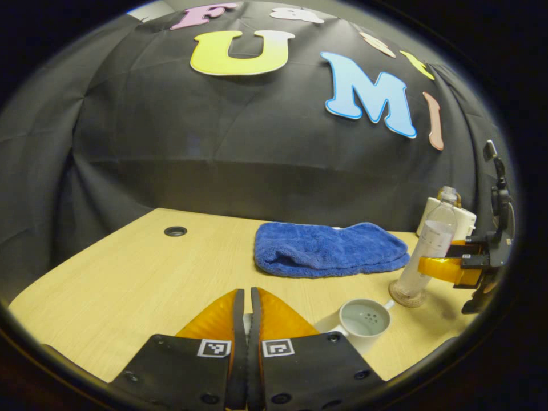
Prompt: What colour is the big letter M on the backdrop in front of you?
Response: The letter M is light blue.

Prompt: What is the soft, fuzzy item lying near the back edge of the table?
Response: A towel

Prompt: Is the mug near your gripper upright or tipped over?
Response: Upright

Prompt: Who's farther from the camera here, the point at (327,168) or the spot seen at (364,319)?
Response: In this photo, of the point at (327,168) and the spot seen at (364,319), the more distant one is the point at (327,168).

Prompt: Distance between the spot seen at (364,319) and the point at (346,165) please
I need it in cm.
Response: distance from the spot seen at (364,319) to the point at (346,165) is roughly 47.1 cm

Prompt: Depth estimate for the point at (135,265), please. I need it in cm.
Response: The z-distance from the camera to the point at (135,265) is 22.9 cm.

